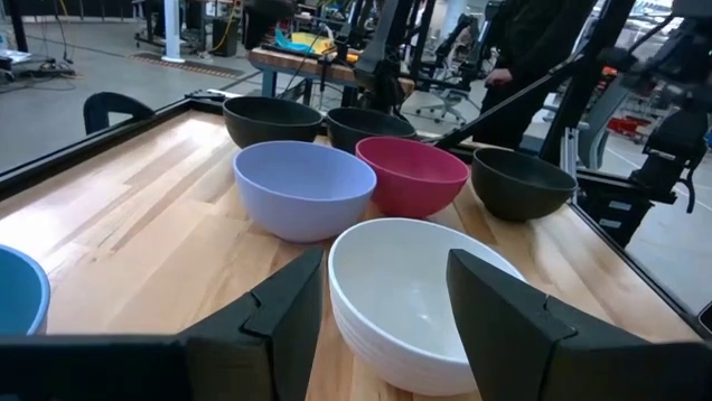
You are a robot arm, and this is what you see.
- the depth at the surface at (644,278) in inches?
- Approx. 17.9 inches
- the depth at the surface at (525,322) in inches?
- Approx. 2.6 inches
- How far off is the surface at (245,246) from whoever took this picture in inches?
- Approx. 14.4 inches
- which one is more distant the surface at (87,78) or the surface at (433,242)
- The surface at (87,78)
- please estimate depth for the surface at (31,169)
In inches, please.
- Approx. 15.6 inches
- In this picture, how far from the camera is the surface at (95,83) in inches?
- Approx. 134.7 inches
